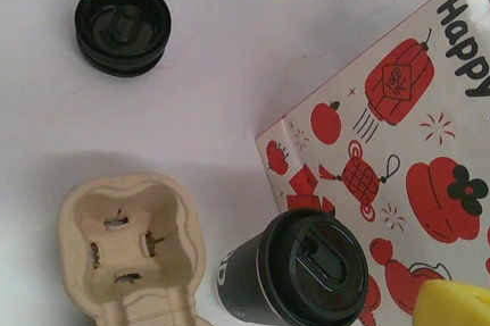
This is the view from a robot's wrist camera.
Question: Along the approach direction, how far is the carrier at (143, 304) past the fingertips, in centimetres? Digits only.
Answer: 16.2

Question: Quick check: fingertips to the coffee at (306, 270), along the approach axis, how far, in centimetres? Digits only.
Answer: 16.3

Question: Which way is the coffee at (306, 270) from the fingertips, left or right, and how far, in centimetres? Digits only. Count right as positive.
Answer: 8.0

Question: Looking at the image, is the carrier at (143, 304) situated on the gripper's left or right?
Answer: left

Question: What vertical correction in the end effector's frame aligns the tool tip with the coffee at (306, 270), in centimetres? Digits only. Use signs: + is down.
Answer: 13.7

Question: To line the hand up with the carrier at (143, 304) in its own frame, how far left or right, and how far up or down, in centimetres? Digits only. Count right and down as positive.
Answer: [-3.0, 16.8]

